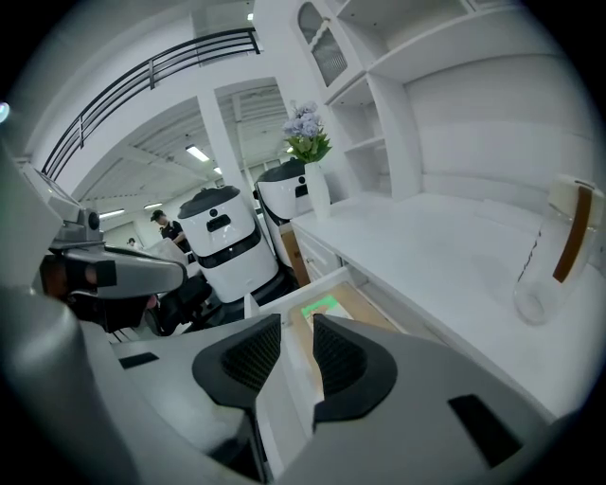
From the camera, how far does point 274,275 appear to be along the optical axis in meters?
1.211

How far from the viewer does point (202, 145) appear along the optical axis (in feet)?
8.106

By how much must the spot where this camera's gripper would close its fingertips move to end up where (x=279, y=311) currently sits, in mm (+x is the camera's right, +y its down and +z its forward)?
(-41, 97, 193)

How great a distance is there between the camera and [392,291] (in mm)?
189

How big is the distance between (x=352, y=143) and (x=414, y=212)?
504 mm

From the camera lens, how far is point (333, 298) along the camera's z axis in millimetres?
278

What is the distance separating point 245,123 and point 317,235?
11.021 ft

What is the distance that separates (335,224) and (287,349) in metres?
0.370

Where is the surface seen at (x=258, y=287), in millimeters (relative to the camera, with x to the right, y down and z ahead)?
(-345, 357, 1115)

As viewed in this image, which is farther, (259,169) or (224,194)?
(259,169)

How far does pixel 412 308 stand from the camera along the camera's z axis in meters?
0.156

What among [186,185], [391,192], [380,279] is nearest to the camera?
[380,279]

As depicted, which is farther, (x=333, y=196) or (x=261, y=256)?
(x=333, y=196)

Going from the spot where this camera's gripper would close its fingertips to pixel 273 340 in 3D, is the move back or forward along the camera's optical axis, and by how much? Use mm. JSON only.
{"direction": "back", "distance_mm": 18}

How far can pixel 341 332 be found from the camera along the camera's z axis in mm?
78

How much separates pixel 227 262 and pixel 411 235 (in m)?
1.046

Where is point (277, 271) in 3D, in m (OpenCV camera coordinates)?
(-0.210, 0.248, 1.258)

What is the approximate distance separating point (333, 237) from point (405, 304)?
0.246m

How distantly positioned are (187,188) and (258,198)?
382.6cm

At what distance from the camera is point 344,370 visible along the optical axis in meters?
0.069

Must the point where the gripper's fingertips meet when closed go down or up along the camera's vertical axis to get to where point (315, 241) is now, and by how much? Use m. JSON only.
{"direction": "up", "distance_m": 0.061}

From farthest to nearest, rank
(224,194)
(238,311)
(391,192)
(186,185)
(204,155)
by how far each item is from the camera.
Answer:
(186,185)
(204,155)
(238,311)
(224,194)
(391,192)

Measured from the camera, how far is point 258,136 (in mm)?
3127

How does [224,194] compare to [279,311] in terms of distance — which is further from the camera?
[224,194]

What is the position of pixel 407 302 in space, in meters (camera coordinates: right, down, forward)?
(0.146, 0.081, 0.163)

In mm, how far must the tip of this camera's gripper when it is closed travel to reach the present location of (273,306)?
210

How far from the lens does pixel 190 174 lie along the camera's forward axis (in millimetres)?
3286
